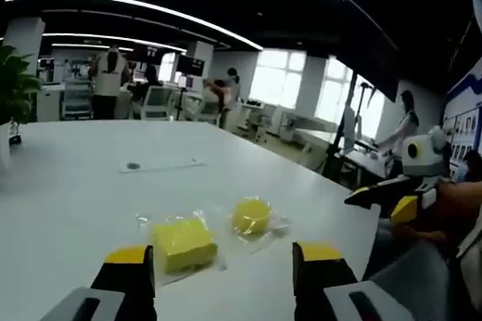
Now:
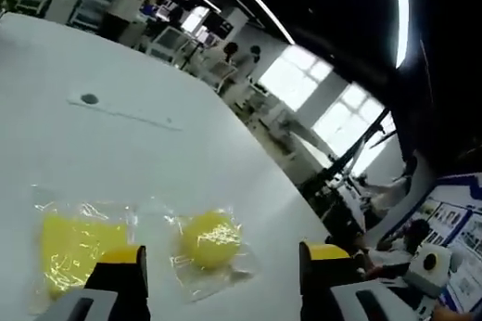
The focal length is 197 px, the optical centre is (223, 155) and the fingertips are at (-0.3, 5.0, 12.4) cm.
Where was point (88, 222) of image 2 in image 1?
[179, 219]
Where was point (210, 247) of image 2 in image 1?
[253, 221]
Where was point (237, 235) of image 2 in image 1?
[269, 208]
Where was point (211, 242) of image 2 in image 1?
[253, 218]
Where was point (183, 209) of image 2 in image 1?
[229, 205]
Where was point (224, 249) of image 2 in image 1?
[262, 219]
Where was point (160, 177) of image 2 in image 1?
[207, 194]
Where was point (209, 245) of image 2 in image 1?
[252, 220]
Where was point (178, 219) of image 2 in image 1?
[228, 213]
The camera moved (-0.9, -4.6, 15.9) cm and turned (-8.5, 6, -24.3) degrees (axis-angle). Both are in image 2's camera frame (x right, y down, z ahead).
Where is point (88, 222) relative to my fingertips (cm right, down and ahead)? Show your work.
Match in image 1: (179, 219)
Lens distortion: too large to triangulate
Depth by eye ≈ 14.2 cm
Right of the camera ≈ -12.4 cm
Down from the camera ≈ 6.2 cm
Offset = (right, down, depth) - fingertips = (-12.4, 6.2, 14.2) - (-0.3, 5.0, 12.4) = (-12.1, 1.2, 1.8) cm
Between the fingers? no
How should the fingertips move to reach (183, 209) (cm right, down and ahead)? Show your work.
Match in image 1: (229, 205)
Lens distortion: small
Corrected for the turn = (229, 205) rotated by (8.5, -6, 24.3) degrees = (194, 170)
Disparity in y = 170 - 209 = -39 px
Pixels from centre = 170 - 155 = 15 px
Depth = (focal length * move down - pixels from centre * move ahead) / disparity = (197 * (-4.6) - 15 * 15.9) / (-39) = (-906.2 - 238.5) / (-39) = -1144.7 / (-39) = 29.4 cm
Right of the camera ≈ -6.1 cm
Down from the camera ≈ 8.5 cm
Offset = (right, down, depth) - fingertips = (-6.1, 8.5, 29.4) - (-0.3, 5.0, 12.4) = (-5.8, 3.5, 17.0) cm
Between the fingers? no
